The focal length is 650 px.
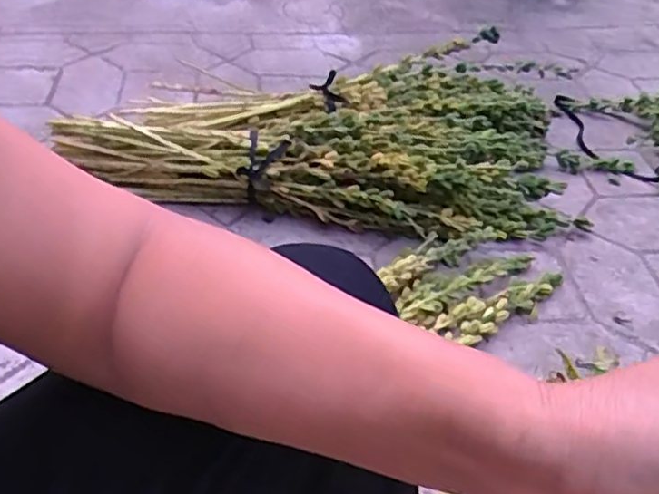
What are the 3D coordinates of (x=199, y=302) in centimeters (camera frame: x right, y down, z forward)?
(-6.0, 2.6, 30.2)

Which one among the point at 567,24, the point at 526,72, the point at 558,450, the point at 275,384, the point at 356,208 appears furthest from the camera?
the point at 567,24

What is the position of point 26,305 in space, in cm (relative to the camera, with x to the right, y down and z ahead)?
(-14.4, 2.8, 30.9)

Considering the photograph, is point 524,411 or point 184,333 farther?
point 184,333

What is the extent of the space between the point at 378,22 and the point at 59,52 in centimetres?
96.0

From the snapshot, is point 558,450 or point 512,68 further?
point 512,68

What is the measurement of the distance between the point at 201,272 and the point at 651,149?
1.284 metres

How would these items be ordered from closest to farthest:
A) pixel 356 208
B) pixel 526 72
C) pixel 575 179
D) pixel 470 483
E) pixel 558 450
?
pixel 558 450 → pixel 470 483 → pixel 356 208 → pixel 575 179 → pixel 526 72

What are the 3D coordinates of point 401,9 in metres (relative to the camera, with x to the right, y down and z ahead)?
(0.225, -0.741, 2.012)

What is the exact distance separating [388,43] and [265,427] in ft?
6.105

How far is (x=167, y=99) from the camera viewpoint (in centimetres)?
132.8

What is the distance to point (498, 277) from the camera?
1.054 m

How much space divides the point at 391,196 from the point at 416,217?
56mm

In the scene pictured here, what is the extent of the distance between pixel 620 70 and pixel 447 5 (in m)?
0.614

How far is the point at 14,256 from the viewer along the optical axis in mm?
308

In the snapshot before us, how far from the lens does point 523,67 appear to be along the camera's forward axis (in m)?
1.392

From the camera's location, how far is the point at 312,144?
1.149 m

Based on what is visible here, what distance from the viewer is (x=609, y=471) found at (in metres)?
0.212

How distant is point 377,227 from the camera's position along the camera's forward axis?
3.767 ft

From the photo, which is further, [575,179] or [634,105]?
[634,105]

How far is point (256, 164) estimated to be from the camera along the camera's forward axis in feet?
3.805

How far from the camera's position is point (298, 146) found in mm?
1157

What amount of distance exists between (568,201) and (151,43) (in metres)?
1.101
